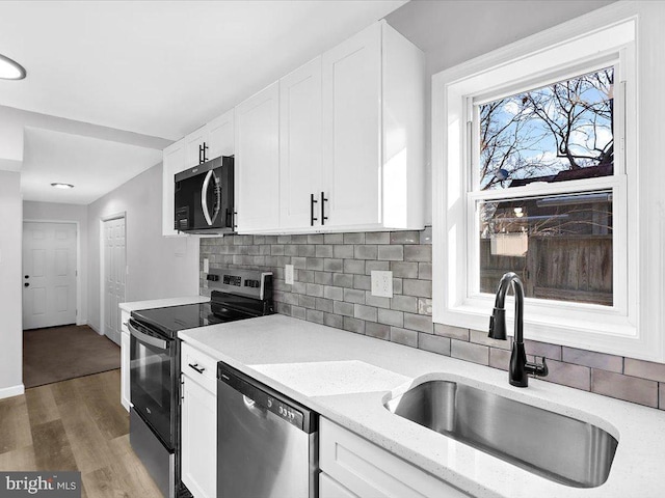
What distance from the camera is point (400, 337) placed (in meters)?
1.66

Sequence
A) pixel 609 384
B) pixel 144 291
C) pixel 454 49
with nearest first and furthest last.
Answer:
pixel 609 384 → pixel 454 49 → pixel 144 291

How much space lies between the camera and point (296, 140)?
1.73 metres

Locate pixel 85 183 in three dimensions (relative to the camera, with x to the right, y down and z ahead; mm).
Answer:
(-3200, -855, 4707)

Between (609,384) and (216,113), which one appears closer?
(609,384)

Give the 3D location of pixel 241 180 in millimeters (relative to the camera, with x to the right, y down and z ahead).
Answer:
(-529, -402, 2111)

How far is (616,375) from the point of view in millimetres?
1082

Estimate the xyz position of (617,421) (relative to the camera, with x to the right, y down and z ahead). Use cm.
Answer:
(74, 45, 95)

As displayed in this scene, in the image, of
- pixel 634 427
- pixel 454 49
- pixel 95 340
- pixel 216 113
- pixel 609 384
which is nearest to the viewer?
pixel 634 427

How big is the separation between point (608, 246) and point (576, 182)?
0.24m

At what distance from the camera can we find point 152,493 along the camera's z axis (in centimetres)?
200

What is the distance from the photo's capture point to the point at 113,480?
2.11 m

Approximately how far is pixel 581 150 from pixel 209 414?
183 centimetres

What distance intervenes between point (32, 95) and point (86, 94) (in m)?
0.37

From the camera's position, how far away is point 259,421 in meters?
1.30

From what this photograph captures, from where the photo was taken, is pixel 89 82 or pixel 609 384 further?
pixel 89 82

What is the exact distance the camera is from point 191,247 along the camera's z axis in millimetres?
3428

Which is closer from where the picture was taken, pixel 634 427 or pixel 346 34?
pixel 634 427

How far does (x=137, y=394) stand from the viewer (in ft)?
7.47

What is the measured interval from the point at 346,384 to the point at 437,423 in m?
0.38

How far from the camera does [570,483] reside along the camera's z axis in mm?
991

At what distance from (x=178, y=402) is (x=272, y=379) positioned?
37.7 inches

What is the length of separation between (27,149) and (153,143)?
108 centimetres
